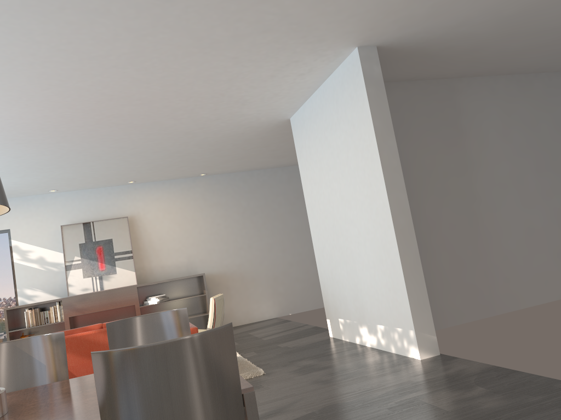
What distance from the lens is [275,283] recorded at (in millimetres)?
10199

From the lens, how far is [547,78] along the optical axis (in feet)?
23.0

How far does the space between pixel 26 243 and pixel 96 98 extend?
511 centimetres

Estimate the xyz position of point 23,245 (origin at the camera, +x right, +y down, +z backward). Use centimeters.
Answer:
(-474, 74, -894)

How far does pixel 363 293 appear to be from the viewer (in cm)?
555

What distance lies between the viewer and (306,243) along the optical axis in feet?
34.6

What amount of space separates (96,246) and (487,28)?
7383 millimetres

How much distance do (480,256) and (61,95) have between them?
5.22m

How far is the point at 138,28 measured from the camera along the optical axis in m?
3.84

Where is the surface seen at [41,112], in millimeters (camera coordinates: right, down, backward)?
(-2558, -1001, -5198)

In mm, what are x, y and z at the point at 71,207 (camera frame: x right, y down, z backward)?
(-3995, 34, -9286)

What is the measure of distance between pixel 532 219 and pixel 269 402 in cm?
451

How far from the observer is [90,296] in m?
8.51

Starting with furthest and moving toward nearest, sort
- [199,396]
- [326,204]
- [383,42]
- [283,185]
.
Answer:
[283,185]
[326,204]
[383,42]
[199,396]

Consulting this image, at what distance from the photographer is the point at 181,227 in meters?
9.82

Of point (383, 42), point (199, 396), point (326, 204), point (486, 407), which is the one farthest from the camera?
point (326, 204)

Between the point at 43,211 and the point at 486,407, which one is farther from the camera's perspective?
the point at 43,211

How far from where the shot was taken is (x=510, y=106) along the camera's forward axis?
6.72 m

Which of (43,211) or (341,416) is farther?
(43,211)

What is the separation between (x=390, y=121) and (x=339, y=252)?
6.10 feet

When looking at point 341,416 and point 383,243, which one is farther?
point 383,243

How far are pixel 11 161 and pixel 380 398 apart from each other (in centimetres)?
582

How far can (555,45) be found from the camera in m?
5.92
